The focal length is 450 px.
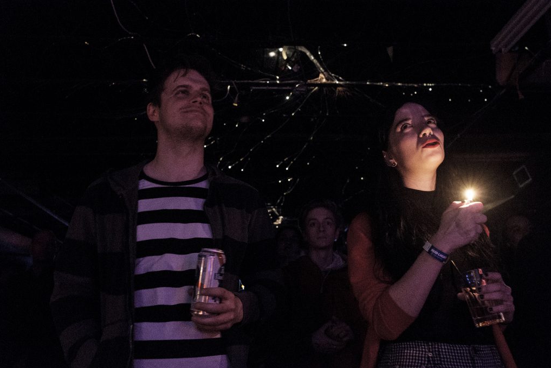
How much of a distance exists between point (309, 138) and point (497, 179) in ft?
11.0

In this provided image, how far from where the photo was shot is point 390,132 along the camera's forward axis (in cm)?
212

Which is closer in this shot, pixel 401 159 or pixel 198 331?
pixel 198 331

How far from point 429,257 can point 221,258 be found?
28.7 inches

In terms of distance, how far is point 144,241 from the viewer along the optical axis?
1.77 m

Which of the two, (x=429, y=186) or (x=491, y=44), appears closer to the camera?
(x=429, y=186)

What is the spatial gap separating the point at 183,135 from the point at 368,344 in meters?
1.17

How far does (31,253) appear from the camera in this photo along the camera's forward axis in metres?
4.49

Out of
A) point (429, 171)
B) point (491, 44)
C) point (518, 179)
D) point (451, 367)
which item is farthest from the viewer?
point (518, 179)

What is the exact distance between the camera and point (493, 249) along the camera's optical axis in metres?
1.84

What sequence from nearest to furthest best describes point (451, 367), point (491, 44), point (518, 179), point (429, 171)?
point (451, 367) < point (429, 171) < point (491, 44) < point (518, 179)

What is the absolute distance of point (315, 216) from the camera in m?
3.56

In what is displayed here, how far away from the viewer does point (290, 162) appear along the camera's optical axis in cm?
712

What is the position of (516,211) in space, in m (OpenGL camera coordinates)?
(3.92, -0.44, -7.33)

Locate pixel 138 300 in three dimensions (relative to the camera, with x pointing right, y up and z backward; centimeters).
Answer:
(-51, -44, -170)

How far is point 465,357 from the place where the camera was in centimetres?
158

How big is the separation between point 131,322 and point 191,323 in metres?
0.21

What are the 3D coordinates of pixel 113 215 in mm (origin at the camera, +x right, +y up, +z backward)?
(-647, -126, -1802)

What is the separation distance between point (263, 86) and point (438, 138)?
8.34 ft

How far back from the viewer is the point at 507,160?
273 inches

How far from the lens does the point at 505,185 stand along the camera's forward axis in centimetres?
723

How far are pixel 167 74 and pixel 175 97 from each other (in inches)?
7.7
